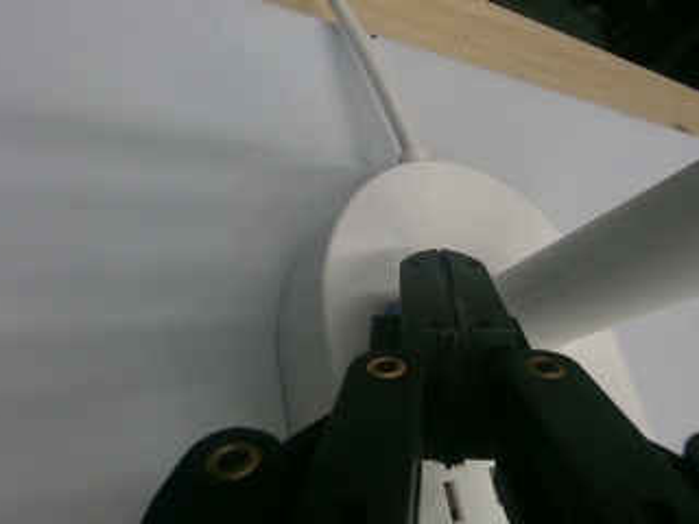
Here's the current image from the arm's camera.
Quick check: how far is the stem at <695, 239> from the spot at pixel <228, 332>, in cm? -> 10.1 cm
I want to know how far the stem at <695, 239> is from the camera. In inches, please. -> 2.8 in
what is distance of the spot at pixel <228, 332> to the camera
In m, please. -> 0.121 m
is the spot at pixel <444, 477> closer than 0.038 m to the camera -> no
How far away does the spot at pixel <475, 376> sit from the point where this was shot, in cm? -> 7.3 cm
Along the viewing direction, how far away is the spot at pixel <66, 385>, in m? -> 0.102 m
